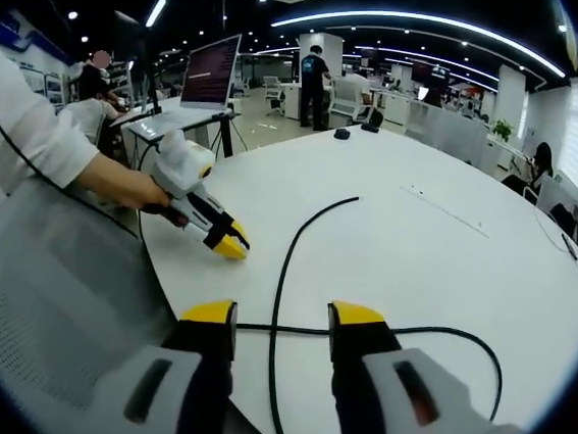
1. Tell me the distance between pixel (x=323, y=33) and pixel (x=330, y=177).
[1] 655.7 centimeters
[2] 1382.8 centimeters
1
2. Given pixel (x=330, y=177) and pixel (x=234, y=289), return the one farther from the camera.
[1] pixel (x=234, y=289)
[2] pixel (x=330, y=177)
2
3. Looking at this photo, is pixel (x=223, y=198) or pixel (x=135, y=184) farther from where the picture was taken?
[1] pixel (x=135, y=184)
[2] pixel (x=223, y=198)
2
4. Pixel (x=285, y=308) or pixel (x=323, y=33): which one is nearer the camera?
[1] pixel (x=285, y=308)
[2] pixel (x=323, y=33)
1
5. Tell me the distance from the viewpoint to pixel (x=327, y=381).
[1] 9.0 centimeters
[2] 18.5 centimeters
2
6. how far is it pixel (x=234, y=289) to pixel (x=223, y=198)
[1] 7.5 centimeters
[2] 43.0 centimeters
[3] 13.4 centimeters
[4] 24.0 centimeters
4
